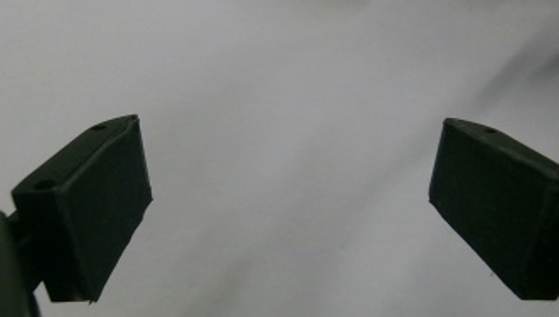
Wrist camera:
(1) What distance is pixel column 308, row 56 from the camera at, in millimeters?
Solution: Approximately 220 millimeters.
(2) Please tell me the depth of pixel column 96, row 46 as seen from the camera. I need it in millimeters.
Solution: The depth is 222 millimeters.
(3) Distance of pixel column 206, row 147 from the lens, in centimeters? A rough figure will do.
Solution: Approximately 19 centimeters.
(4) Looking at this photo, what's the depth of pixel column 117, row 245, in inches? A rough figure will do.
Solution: 3 inches or so.
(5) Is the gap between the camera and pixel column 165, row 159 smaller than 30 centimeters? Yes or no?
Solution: yes
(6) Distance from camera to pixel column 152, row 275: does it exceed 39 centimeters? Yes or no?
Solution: no
